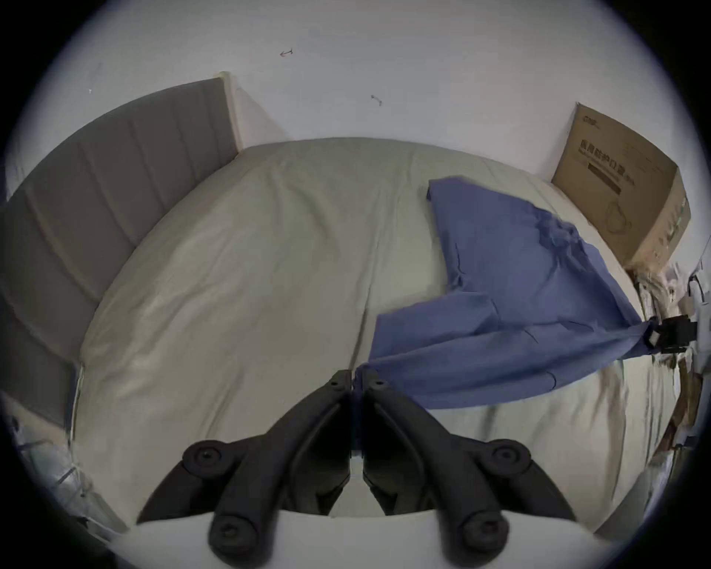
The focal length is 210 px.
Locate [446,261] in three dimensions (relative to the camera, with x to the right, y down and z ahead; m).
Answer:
(0.122, -0.032, 0.265)

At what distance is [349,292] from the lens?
9.19 inches

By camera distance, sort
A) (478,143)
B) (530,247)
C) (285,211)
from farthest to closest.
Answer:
(478,143) > (285,211) > (530,247)

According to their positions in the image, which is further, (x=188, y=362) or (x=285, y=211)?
(x=285, y=211)

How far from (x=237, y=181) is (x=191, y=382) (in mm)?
493

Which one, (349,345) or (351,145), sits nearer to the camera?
(349,345)

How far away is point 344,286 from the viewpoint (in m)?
0.238

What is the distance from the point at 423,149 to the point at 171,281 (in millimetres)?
809

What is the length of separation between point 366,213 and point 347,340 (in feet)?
0.718

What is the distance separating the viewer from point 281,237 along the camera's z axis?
293mm

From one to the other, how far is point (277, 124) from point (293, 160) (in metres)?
0.353

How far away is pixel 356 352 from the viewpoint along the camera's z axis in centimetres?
19.0

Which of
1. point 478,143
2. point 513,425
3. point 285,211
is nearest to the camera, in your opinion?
point 513,425

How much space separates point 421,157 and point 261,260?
1.861 ft

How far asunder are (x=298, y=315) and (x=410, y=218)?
23.3 cm

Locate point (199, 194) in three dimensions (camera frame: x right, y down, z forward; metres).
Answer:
(-0.419, -0.244, 0.429)

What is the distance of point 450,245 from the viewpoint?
26.9 cm

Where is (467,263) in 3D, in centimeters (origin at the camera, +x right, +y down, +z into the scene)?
(14.2, -2.8, 24.3)

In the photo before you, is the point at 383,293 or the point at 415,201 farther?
the point at 415,201

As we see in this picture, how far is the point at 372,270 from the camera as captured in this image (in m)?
0.254

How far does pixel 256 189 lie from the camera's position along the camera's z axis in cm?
40.5

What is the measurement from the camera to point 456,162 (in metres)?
0.562

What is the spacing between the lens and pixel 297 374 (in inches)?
6.92
